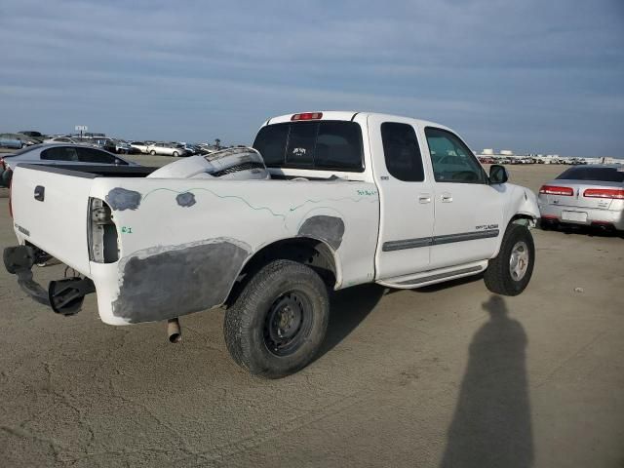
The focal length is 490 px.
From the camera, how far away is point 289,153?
5.00 m

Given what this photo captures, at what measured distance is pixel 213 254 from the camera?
10.1 feet

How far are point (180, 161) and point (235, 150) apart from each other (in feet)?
1.73

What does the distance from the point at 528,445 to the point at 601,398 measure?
0.95 meters

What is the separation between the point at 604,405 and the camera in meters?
3.37

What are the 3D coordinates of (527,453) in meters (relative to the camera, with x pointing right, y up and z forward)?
(1.23, -1.25, 2.81)

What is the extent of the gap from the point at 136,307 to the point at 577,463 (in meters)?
2.62

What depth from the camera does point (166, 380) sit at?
355 cm

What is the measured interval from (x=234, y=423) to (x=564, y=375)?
8.31 feet

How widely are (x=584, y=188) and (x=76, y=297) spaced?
10073mm

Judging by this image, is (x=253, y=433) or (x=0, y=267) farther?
(x=0, y=267)

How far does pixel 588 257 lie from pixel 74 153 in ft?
38.5

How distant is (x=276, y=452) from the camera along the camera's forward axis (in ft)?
9.09

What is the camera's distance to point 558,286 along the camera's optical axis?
6.55m

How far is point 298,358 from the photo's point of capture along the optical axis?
3.68 m

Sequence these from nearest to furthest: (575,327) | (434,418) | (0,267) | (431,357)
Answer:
1. (434,418)
2. (431,357)
3. (575,327)
4. (0,267)

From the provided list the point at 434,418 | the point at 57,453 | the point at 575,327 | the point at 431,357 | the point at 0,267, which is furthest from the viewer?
the point at 0,267

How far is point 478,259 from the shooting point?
17.9 feet

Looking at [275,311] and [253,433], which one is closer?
[253,433]

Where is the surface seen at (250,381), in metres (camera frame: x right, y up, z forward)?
(-0.45, -1.08, 3.59)

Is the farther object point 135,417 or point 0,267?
point 0,267

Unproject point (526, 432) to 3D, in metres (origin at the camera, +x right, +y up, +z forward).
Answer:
(1.32, -1.21, 3.02)

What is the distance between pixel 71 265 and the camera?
10.1 ft
